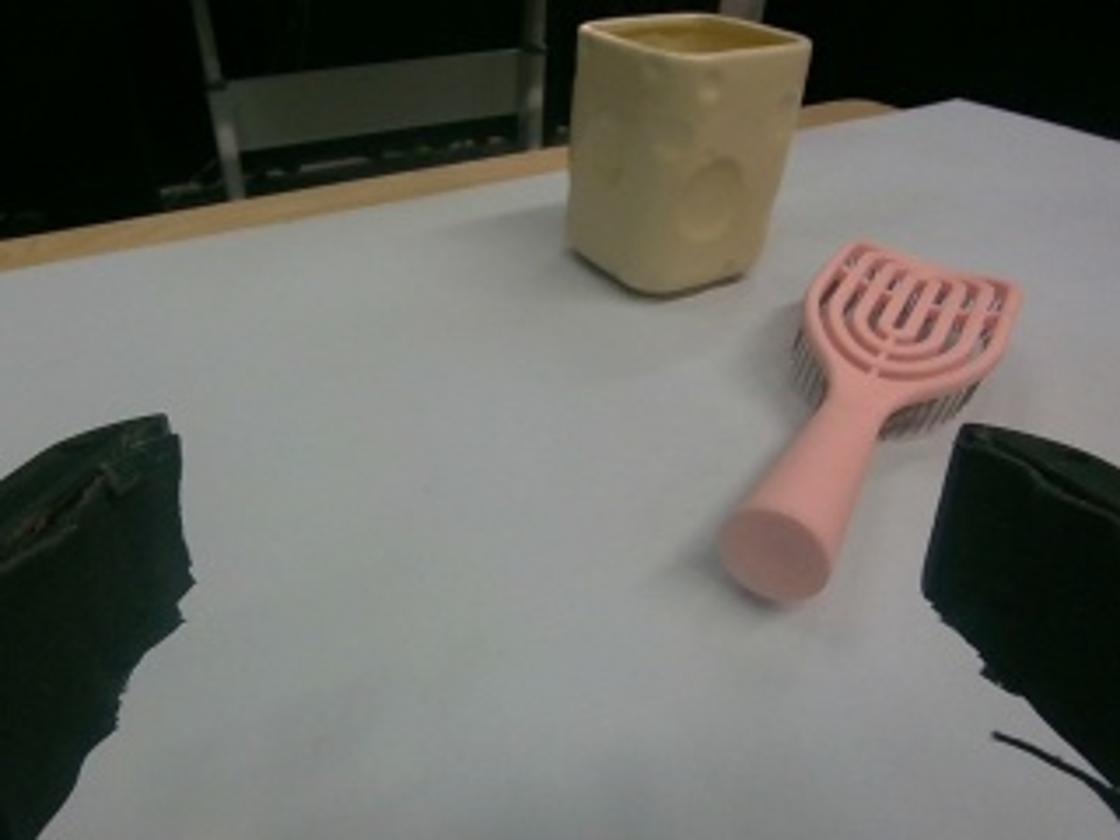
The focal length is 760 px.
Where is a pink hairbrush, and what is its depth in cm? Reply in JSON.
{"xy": [908, 323], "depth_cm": 29.5}
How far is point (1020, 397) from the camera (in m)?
0.311
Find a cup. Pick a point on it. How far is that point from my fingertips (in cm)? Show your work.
Where the fingertips would meet: at (547, 471), depth ≈ 11.4 cm
Cup: at (687, 103), depth ≈ 31.2 cm
Forward = object depth - fingertip depth = 31.2 - 11.4 = 19.8 cm
Right of the fingertips ≈ 7.5 cm
Down from the fingertips ≈ -13.8 cm
Distance = √(forward² + right² + down²) = √(19.8² + 7.5² + (-13.8)²) = 25.3 cm
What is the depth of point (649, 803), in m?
0.177
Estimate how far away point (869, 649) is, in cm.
21.2
